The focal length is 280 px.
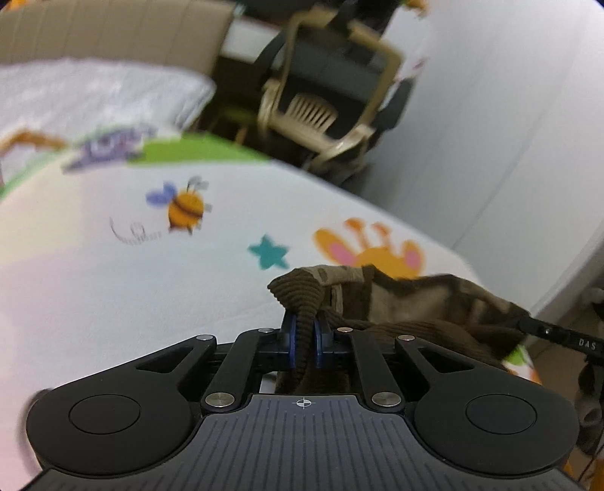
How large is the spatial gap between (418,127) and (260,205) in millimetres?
1137

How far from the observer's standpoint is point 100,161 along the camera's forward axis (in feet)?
0.88

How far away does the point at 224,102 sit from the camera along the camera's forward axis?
1263 mm

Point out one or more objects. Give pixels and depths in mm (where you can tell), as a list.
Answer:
- white wall (509,132): 704 mm
- brown corduroy garment (408,302)
- cartoon play mat (150,286): 205 mm
- grey quilt (94,98): 455 mm

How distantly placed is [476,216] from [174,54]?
50.99 inches

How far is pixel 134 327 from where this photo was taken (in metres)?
0.18

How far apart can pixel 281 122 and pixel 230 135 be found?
0.54m

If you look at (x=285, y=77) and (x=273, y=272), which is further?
(x=285, y=77)

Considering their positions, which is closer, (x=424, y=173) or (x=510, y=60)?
(x=510, y=60)

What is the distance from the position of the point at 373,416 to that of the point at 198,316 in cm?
18.4

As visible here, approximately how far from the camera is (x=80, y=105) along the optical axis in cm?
41.5

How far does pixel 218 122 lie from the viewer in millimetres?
1371

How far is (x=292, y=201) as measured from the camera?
36.9cm

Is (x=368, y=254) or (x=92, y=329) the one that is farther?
(x=368, y=254)

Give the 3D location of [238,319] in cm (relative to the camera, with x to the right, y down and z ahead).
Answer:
(-5.3, 5.4, 22.2)

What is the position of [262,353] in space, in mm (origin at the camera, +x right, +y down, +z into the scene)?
(-14, 35, 95)

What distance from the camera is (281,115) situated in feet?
3.43

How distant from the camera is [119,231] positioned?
0.22 m
